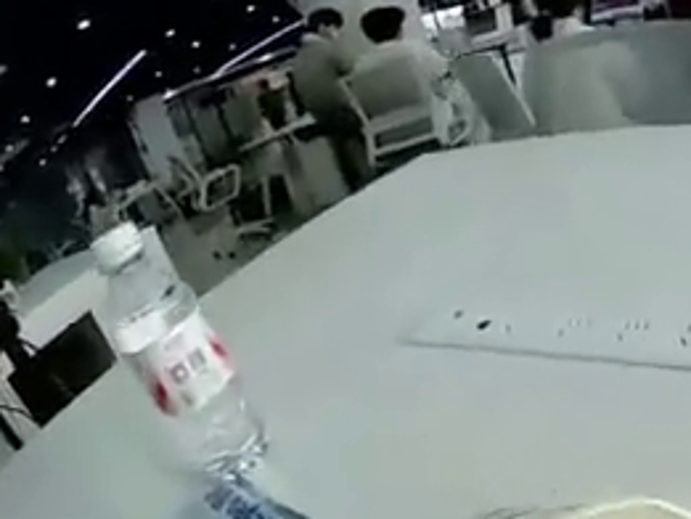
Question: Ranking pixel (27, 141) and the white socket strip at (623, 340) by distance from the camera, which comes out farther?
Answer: Pixel (27, 141) is farther.

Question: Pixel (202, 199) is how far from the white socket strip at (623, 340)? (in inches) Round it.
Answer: Straight line: 183 inches.

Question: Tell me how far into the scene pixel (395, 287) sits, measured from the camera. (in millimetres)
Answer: 548 millimetres.

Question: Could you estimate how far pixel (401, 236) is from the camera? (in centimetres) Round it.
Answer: That's 69 centimetres.

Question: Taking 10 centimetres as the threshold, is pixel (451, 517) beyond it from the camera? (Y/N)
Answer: Y

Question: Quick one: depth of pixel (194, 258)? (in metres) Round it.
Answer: Its depth is about 4.31 metres.

